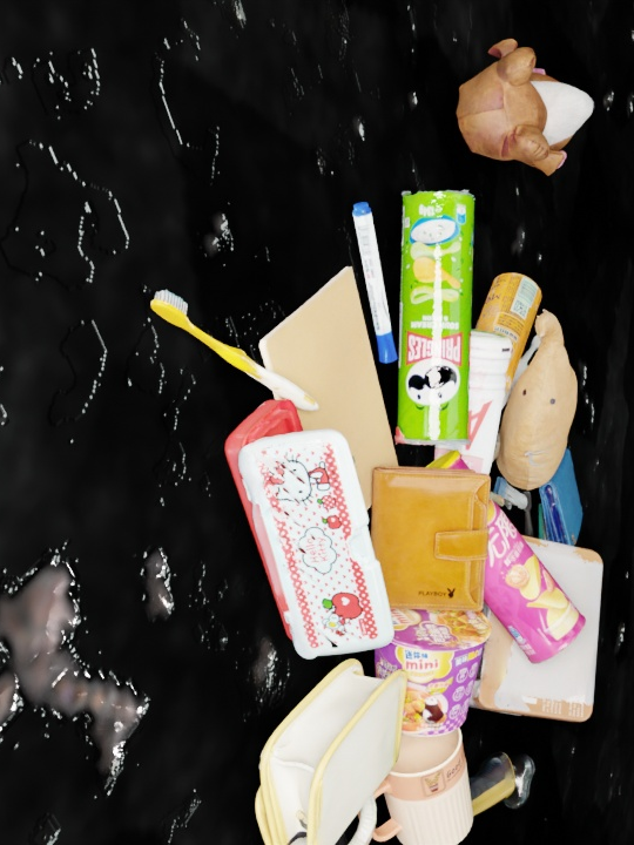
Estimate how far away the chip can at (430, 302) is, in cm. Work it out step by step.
Edges: (440, 191), (432, 446)
Physical span across the line of sight: about 23.9 cm
Apparent span = sqrt((440 - 432)^2 + (446 - 191)^2) = 255 px
Focal length: about 1080 px
Distance from the camera = focal length * physical span / apparent span = 1080 * 23.9 / 255 = 101.2 cm
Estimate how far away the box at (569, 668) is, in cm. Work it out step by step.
Edges: (565, 544), (529, 716)
Physical span across the line of sight: about 18.3 cm
Apparent span = sqrt((565 - 529)^2 + (716 - 544)^2) = 176 px
Distance from the camera = focal length * physical span / apparent span = 1080 * 18.3 / 176 = 112.3 cm
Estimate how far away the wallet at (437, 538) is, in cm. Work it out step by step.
Edges: (430, 468), (430, 609)
Physical span across the line of sight: about 12.8 cm
Apparent span = 609 - 468 = 141 px
Distance from the camera = focal length * physical span / apparent span = 1080 * 12.8 / 141 = 98.0 cm
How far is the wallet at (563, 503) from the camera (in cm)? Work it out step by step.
Edges: (567, 450), (569, 545)
Physical span across the line of sight: about 12.3 cm
Apparent span = sqrt((569 - 567)^2 + (545 - 450)^2) = 95 px
Distance from the camera = focal length * physical span / apparent span = 1080 * 12.3 / 95 = 139.8 cm
